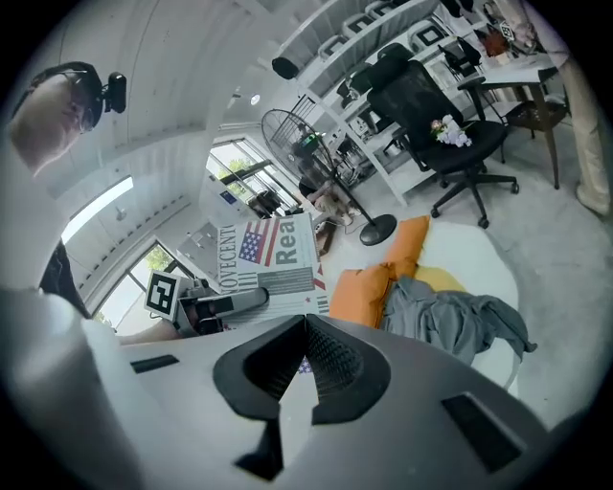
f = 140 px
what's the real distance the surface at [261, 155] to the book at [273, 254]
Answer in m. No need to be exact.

Roughly 7.79 meters in a straight line.

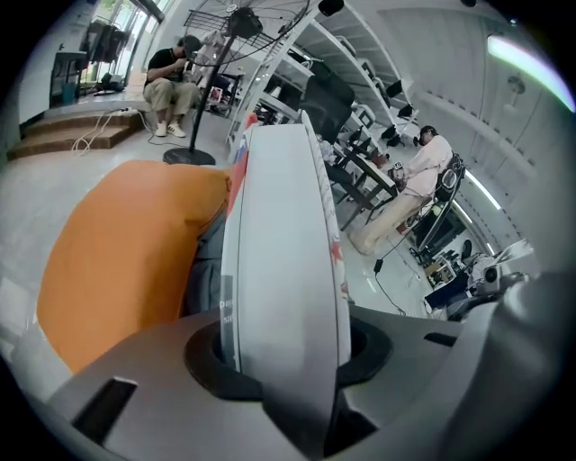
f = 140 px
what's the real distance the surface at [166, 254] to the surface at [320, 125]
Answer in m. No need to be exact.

Roughly 1.31 meters in a straight line.

